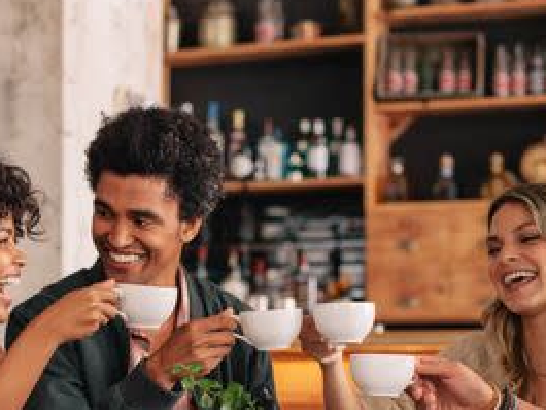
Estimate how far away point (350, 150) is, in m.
6.719
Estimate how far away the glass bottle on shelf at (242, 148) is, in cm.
692.0
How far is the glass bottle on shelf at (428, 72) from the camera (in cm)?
659.0
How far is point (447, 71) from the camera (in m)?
6.531
